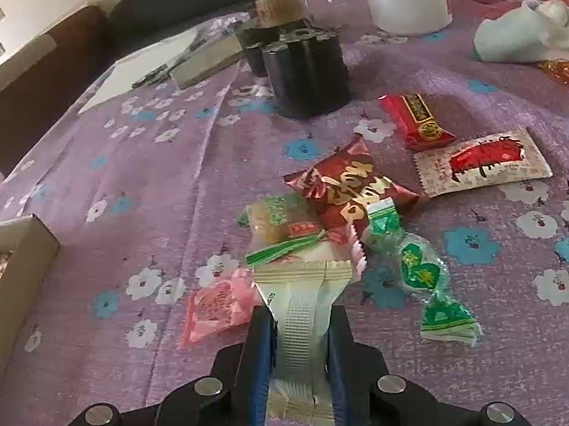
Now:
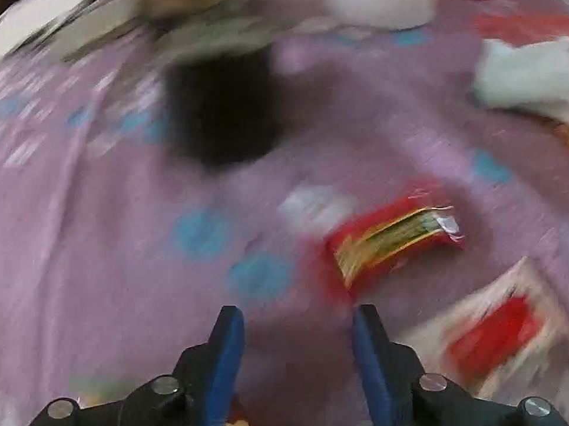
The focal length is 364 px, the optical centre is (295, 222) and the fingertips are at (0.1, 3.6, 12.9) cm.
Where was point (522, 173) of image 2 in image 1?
[511, 90]
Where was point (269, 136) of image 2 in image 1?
[341, 98]
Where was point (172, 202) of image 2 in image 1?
[283, 138]
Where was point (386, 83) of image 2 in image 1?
[412, 56]
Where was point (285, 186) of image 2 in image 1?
[355, 121]
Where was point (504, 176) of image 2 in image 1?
[494, 90]
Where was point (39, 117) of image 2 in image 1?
[176, 115]
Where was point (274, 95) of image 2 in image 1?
[343, 74]
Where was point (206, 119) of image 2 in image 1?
[301, 84]
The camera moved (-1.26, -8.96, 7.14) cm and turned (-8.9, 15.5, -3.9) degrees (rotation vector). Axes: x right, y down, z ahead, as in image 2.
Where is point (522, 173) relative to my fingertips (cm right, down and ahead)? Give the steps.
In image 1: (511, 90)
Lens distortion: too large to triangulate
Depth by eye ≈ 14.3 cm
Right of the camera ≈ 10.5 cm
Down from the camera ≈ -2.3 cm
From the fingertips = (right, down, depth) − fingertips = (10.5, -2.3, 14.3) − (0.1, 3.6, 12.9) = (10.4, -5.9, 1.4) cm
Between the fingers? no
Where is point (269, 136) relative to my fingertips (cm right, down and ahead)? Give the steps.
In image 1: (341, 98)
Lens distortion: too large to triangulate
Depth by eye ≈ 16.0 cm
Right of the camera = (x − centre x) × depth ÷ focal length = (269 − 295) × 16.0 ÷ 364 = -1.1 cm
Down from the camera = (y − centre y) × depth ÷ focal length = (136 − 222) × 16.0 ÷ 364 = -3.8 cm
From the fingertips = (right, down, depth) − fingertips = (-1.1, -3.8, 16.0) − (0.1, 3.6, 12.9) = (-1.2, -7.4, 3.1) cm
Between the fingers? no
